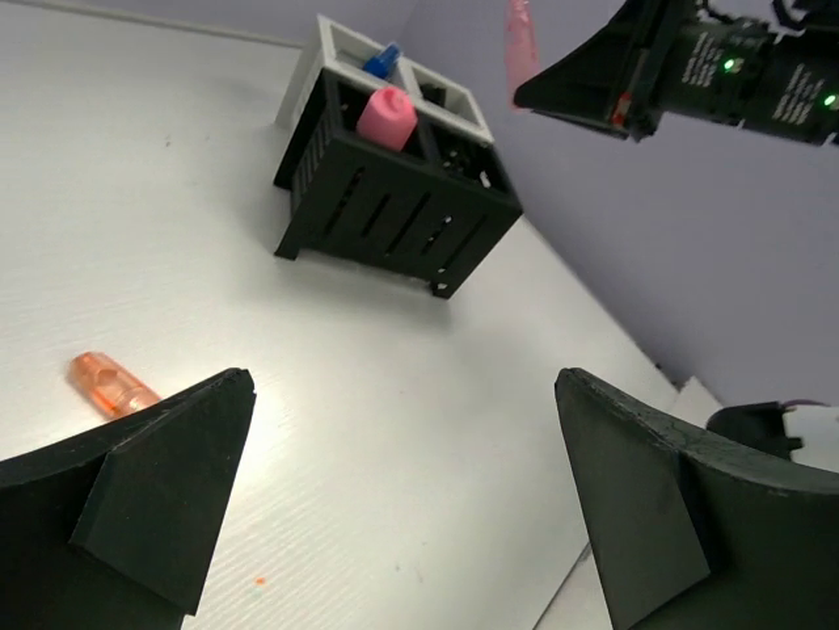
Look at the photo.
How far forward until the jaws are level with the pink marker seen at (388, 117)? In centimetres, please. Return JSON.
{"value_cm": 30}
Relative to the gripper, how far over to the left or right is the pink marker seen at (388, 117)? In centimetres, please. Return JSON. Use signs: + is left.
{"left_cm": 2}
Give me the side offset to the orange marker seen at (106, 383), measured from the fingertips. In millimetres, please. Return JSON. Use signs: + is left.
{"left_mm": 181}
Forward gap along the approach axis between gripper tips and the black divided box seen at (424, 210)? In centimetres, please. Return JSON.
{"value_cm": 27}
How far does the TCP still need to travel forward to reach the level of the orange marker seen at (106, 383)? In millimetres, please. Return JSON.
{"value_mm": 80}
